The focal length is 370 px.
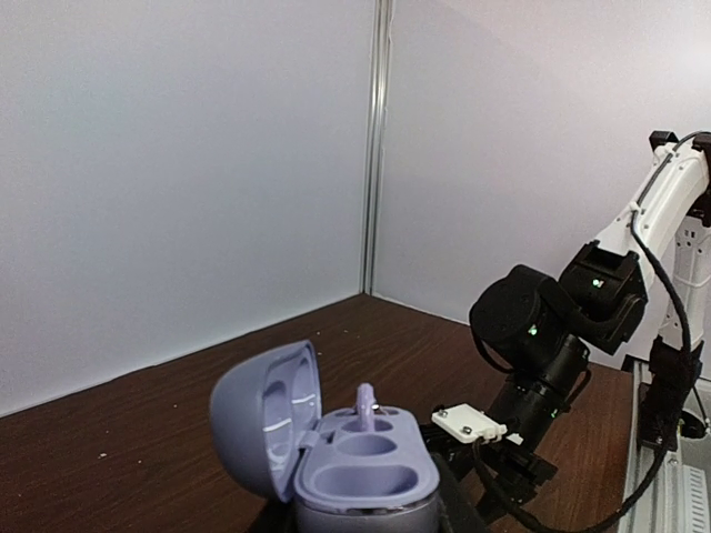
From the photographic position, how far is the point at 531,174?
0.75 metres

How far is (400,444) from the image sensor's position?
7.6 centimetres

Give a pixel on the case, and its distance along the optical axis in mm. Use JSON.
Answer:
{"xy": [358, 476], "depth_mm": 64}

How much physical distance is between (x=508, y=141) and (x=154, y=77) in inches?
28.59

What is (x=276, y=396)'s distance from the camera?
2.89 inches

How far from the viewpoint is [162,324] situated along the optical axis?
0.60m

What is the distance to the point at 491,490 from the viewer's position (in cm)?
24.0

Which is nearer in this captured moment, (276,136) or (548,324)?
(548,324)

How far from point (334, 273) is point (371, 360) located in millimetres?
350

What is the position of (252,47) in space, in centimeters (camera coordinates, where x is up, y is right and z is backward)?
(45.4, -22.2, -61.8)

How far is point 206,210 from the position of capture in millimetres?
638

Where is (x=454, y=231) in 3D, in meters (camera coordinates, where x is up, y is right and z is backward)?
(0.112, 0.221, -0.894)

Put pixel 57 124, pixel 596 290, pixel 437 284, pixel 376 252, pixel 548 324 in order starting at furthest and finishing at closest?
pixel 376 252 > pixel 437 284 > pixel 57 124 > pixel 596 290 > pixel 548 324

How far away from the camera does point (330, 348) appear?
0.70 meters

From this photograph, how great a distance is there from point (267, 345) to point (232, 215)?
0.853 ft

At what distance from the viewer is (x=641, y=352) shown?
656 millimetres

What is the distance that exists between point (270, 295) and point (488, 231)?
0.52m

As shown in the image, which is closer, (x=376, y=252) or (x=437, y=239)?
(x=437, y=239)
